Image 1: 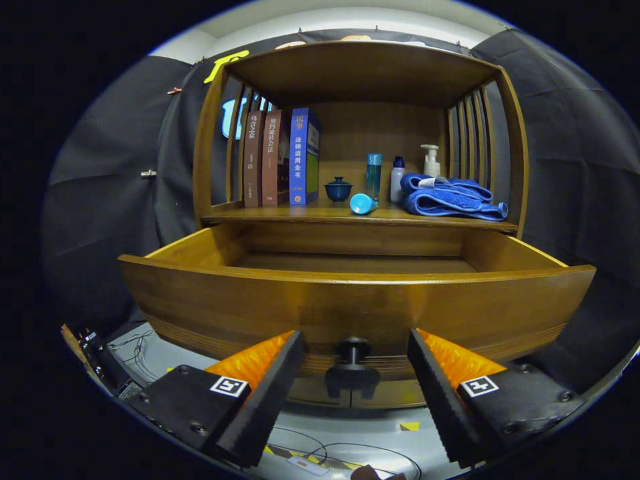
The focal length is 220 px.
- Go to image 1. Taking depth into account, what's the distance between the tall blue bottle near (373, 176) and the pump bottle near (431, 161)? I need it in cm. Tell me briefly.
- Looks like 15.6cm.
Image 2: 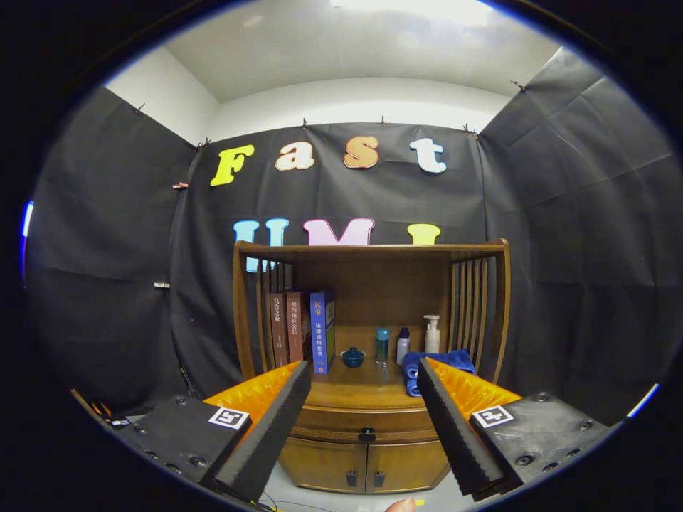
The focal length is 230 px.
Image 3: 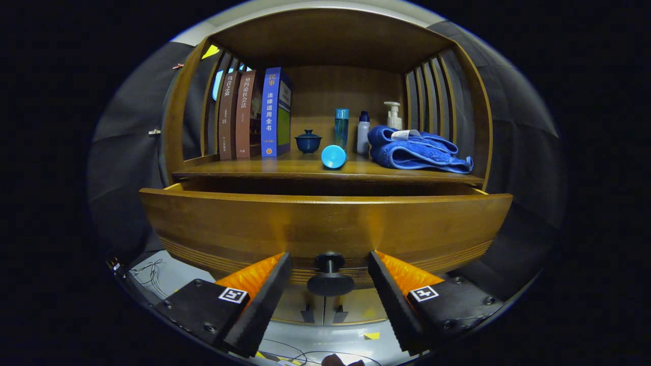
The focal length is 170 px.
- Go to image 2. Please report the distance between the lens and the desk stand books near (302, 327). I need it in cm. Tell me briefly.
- Its depth is about 58.4cm.
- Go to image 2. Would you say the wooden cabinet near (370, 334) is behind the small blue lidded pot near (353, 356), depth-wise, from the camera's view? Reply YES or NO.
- YES
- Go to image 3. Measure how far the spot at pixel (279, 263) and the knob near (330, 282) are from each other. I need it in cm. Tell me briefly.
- 4.5cm
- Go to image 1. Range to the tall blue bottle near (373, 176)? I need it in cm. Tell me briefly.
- Around 49.8cm.
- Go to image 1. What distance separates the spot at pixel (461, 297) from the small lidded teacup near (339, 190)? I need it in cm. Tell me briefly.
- They're about 42.9cm apart.
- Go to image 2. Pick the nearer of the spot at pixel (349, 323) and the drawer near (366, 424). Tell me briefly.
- Should be the drawer near (366, 424).
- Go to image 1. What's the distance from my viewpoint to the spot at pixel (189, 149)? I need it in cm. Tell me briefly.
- 93.8cm.
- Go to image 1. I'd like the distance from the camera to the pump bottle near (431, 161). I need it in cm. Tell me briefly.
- I'd say 46.0cm.
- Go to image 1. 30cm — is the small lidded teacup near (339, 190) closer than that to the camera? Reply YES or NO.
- NO
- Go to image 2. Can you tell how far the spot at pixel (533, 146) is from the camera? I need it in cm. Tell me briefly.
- It's 67.7cm away.
